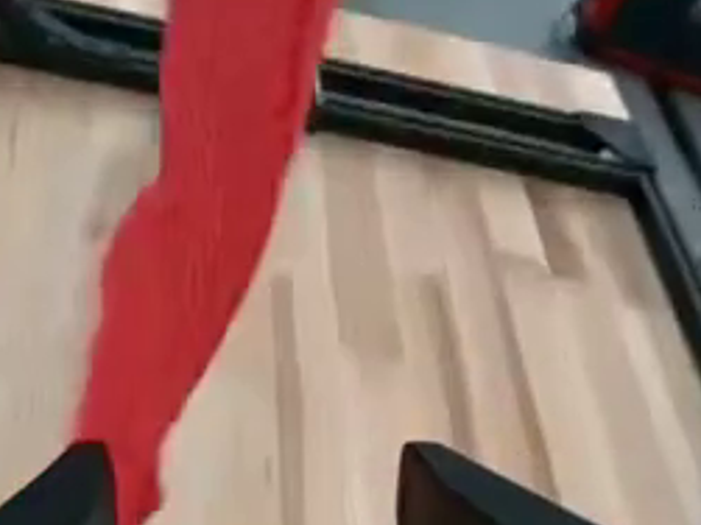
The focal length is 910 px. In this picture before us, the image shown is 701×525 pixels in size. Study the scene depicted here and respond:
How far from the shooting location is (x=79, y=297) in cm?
52.5

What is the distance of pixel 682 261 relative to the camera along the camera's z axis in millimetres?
741

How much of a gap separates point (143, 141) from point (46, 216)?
0.361ft

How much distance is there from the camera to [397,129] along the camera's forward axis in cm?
73.5

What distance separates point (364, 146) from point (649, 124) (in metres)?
1.979

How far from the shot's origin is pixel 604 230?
756mm

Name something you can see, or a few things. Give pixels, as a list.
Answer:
- red strip (222, 149)

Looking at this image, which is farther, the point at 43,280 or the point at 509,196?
the point at 509,196

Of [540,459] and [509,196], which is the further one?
[509,196]

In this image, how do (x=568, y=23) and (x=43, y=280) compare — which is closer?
(x=43, y=280)

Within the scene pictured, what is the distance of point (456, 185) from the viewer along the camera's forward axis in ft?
2.399

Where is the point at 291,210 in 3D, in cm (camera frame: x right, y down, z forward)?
(-4.4, -3.6, 64.5)

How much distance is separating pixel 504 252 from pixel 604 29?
6.745ft

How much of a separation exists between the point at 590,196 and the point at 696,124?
2.003 m

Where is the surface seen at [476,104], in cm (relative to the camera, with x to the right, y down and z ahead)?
(9.8, -12.9, 78.7)

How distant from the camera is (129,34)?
0.692m

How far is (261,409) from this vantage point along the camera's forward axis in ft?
1.698

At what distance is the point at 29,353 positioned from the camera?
1.586 feet
